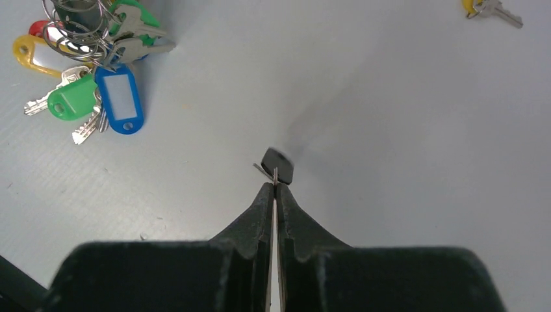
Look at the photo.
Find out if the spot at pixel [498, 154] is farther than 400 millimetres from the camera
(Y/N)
N
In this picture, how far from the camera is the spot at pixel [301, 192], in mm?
About 215 millimetres from the camera.
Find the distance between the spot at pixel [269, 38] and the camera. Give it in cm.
That's 20.8 centimetres.
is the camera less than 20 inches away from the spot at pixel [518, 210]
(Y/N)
Y
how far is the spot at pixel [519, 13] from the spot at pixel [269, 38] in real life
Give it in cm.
It's about 21.4 centimetres.
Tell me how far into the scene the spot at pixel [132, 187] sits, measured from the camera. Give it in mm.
The camera is 200 millimetres from the spot at pixel [132, 187].
